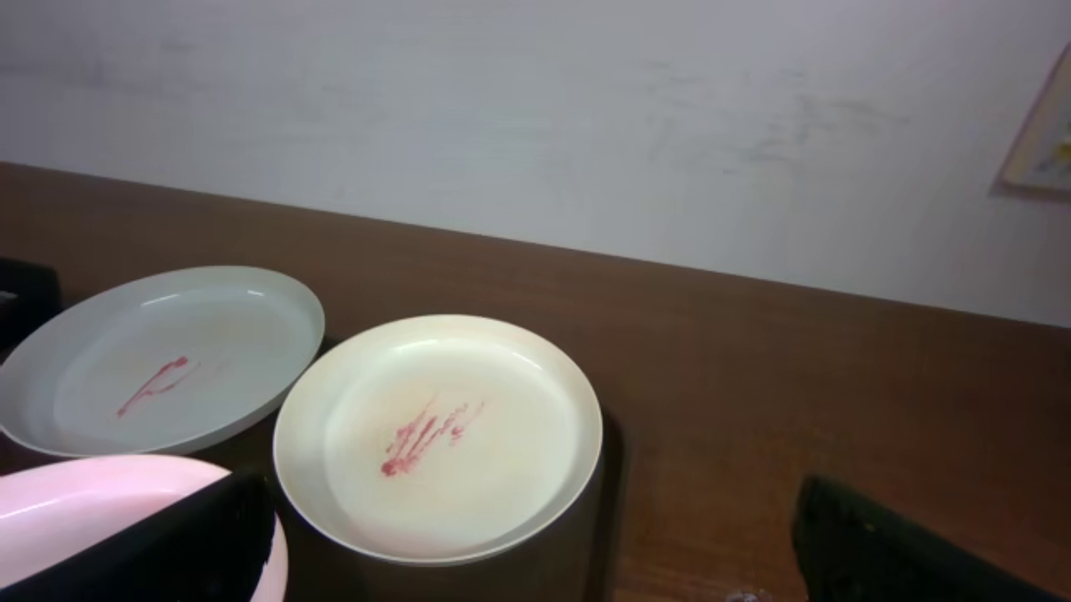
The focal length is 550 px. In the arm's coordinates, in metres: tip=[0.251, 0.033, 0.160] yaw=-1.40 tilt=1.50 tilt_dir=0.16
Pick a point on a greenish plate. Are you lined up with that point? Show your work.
Greenish plate: at (159, 355)
Spot straight below the gripper: below the picture
Offset right in the picture ≈ -0.249 m
Offset up in the picture ≈ 0.247 m
Picture right, in the arm's axes = (cos(yaw), sin(yaw)) = (cos(-1.40), sin(-1.40)) = (0.170, -0.985)
Picture up, in the arm's axes = (-sin(yaw), cos(yaw)) = (0.985, 0.170)
Move = offset right × picture right + offset up × picture up = -0.249 × (0.170, -0.985) + 0.247 × (0.985, 0.170) = (0.201, 0.287) m
New position = tip + move = (0.251, 0.033) + (0.201, 0.287) = (0.452, 0.320) m
Distance to move = √(0.201² + 0.287²) = 0.350 m
Lined up (within 0.02 m)? 0.350 ≥ 0.02, so no
